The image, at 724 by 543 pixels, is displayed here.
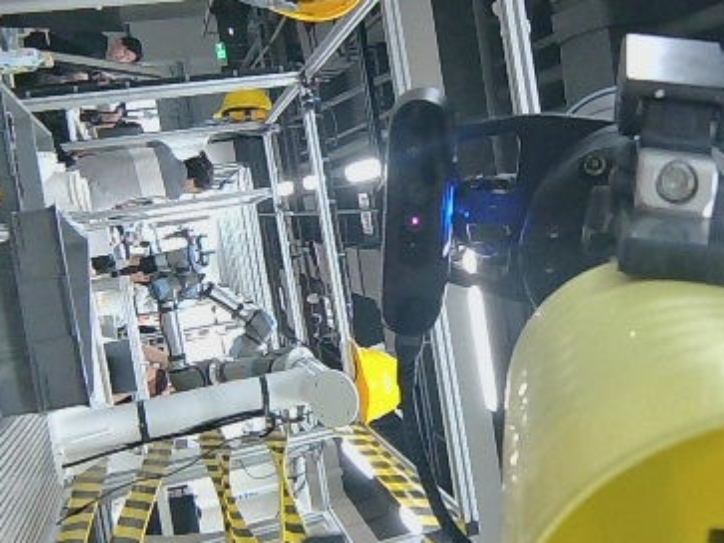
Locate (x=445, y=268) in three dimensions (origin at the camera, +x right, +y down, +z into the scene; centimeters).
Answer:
(3.0, -0.1, 33.2)

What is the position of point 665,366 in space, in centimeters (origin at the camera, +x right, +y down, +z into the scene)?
(4.7, 1.5, 13.9)

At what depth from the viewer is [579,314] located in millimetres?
186

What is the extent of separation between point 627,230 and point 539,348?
0.031 meters

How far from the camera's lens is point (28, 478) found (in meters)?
2.361

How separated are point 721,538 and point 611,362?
0.032 metres

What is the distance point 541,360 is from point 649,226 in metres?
0.037

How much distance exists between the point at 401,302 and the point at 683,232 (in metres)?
0.167

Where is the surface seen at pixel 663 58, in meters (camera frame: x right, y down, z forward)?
(0.073, -0.051, 0.216)

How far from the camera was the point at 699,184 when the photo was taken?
0.633 feet

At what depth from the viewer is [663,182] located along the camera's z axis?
18.8 cm

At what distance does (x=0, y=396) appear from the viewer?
1.913m

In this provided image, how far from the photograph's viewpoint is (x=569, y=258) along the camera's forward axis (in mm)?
291

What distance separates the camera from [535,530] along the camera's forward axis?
13.0cm

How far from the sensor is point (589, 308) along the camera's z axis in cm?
18.6

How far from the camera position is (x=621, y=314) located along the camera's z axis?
174mm

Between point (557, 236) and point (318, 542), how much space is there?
0.568ft
